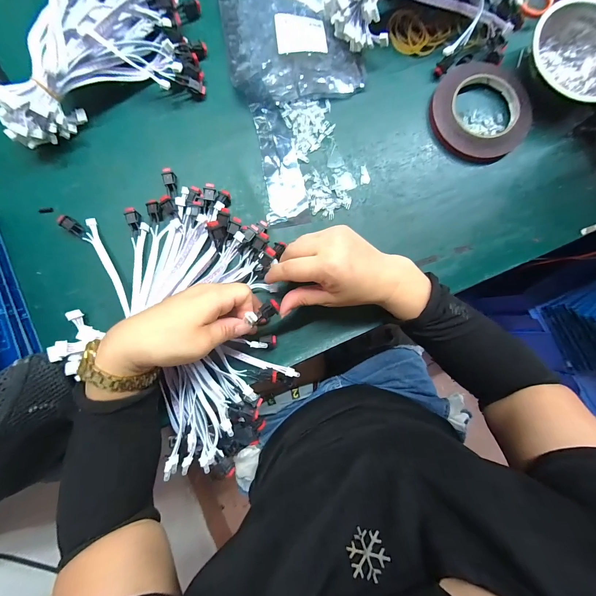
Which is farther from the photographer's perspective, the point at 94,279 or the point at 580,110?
the point at 580,110

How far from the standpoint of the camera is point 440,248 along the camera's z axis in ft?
1.119

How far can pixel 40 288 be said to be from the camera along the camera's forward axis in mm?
313

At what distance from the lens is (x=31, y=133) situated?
286mm

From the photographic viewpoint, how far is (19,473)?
0.259 metres

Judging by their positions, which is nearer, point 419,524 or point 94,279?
point 419,524

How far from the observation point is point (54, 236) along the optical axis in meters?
0.308

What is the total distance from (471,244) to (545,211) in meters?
0.107

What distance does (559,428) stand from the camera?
245 mm

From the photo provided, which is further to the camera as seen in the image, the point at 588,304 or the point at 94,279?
the point at 588,304

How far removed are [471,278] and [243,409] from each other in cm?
31.2

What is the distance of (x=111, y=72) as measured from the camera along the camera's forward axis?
0.306 m

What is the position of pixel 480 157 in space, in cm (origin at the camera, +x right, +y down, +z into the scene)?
(22.8, -17.6, 34.1)

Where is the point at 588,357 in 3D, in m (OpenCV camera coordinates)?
(0.648, 0.133, 0.611)

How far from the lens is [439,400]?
41.8 cm

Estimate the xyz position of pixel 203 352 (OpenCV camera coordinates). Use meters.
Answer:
(-0.078, 0.045, 0.226)

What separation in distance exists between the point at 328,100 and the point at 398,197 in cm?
14.6

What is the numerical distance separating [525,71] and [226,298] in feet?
1.568

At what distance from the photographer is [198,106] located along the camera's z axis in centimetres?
33.7

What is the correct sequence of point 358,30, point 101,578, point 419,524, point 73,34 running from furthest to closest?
point 358,30
point 73,34
point 101,578
point 419,524

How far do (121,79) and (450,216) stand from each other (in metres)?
0.421

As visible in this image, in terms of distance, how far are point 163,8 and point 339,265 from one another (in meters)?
0.352

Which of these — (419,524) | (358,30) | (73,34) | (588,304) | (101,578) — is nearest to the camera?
(419,524)
